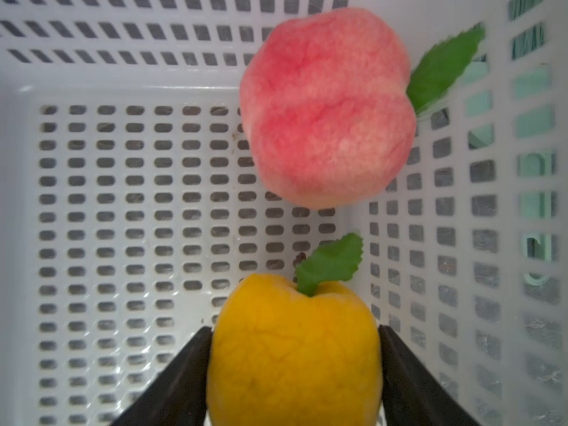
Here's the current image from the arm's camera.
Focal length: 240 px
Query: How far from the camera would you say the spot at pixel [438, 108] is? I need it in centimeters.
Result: 8.9
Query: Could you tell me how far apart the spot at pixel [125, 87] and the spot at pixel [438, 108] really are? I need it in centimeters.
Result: 16.2
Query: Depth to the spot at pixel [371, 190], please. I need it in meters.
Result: 0.092
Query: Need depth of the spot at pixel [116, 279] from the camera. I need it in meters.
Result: 0.142
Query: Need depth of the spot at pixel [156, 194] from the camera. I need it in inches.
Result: 5.6
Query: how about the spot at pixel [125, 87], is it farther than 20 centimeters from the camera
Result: No.
